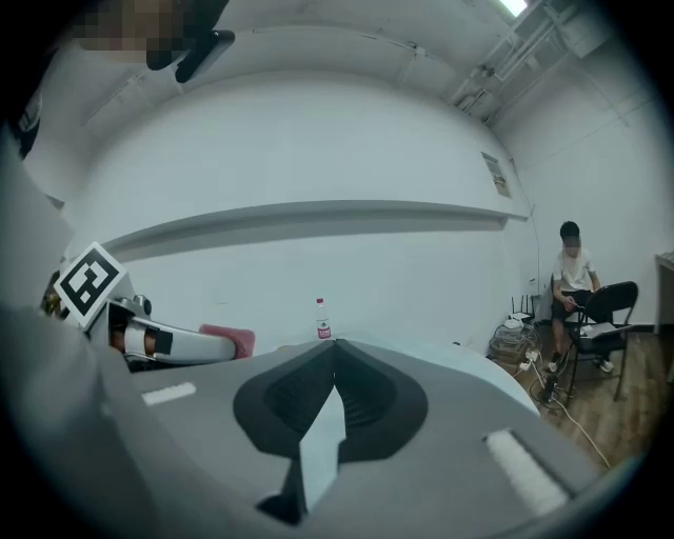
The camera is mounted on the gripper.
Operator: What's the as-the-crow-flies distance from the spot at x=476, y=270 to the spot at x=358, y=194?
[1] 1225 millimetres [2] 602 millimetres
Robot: 1
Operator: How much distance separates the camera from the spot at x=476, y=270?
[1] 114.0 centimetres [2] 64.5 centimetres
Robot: 1
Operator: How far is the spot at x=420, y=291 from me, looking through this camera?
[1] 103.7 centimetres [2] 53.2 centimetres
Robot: 1
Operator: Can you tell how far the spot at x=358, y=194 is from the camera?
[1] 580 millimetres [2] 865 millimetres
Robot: 2
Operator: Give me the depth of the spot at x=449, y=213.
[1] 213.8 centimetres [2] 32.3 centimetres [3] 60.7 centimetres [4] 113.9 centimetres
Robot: 4
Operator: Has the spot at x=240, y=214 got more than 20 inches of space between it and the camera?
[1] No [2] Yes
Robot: 2
